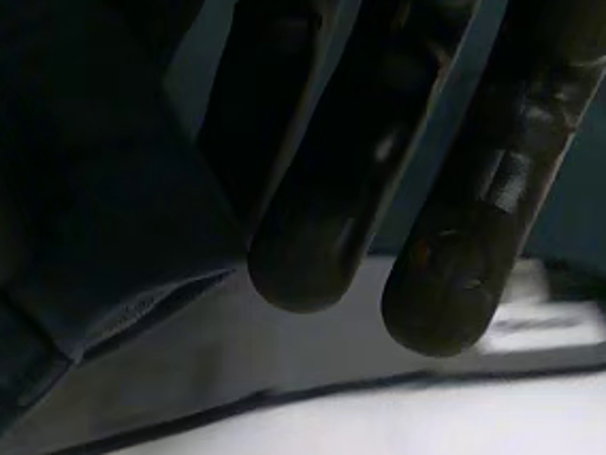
Give me the direct distance from the spot at (581, 357) to the spot at (476, 398). Give it in millimetres. A rough figure will do. Number only.
=> 61
Give me the direct distance from the spot at (203, 447) to the spot at (37, 434). Give it in millimetres. A rough figure will do. Number only.
=> 49
From this vantage point, how far off is the spot at (476, 398)? Give it in millimetres. A rough figure will do. Number only.
=> 287
Which is closer to where the photo was taken from, the spot at (203, 447) or the spot at (37, 434)?
=> spot at (37, 434)
nearer the camera? the spot at (581, 357) or the spot at (212, 449)
=> spot at (212, 449)
